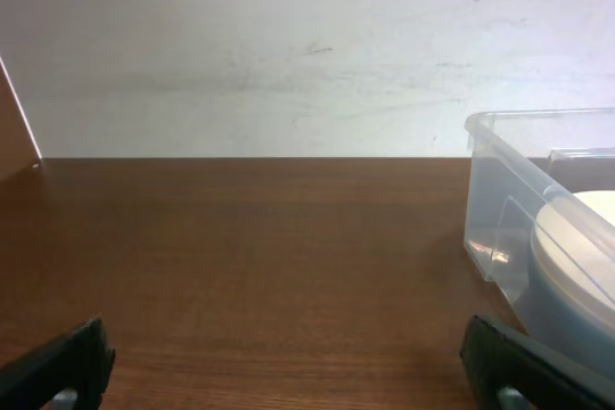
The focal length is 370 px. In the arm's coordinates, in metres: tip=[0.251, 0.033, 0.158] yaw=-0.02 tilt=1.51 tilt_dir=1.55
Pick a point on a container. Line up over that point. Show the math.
Container: pixel (558, 249)
Going straight down, the gripper lands: below the image
Offset right in the image ≈ 0.186 m
Offset up in the image ≈ 0.143 m
Image right, in the arm's axes = (cos(yaw), sin(yaw)) = (cos(-0.02), sin(-0.02)) = (1.000, -0.020)
Image up, in the arm's axes = (-sin(yaw), cos(yaw)) = (0.020, 1.000)
Move = offset right * image right + offset up * image up = 0.186 * (1.000, -0.020) + 0.143 * (0.020, 1.000) = (0.189, 0.139) m
New position = tip + move = (0.251, 0.033) + (0.189, 0.139) = (0.440, 0.172) m
Length of the move = sqrt(0.189^2 + 0.139^2) = 0.235 m
Already lined up (within 0.02 m)? 0.235 >= 0.02, so no
